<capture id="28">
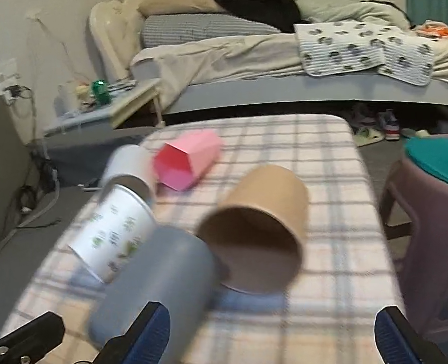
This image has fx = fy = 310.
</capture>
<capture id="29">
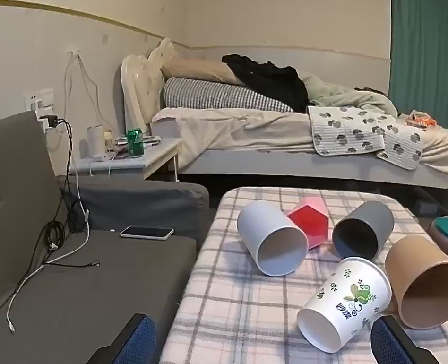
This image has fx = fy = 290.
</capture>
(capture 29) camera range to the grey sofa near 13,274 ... 61.9 cm
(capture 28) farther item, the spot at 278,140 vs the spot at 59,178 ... the spot at 59,178
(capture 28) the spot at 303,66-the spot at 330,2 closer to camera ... the spot at 303,66
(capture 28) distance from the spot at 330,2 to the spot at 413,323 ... 197.0 cm
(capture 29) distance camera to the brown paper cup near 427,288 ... 27.5 cm
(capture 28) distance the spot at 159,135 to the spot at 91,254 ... 39.4 cm
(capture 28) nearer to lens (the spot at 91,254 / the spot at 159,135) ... the spot at 91,254
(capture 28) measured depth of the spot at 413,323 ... 49.6 cm
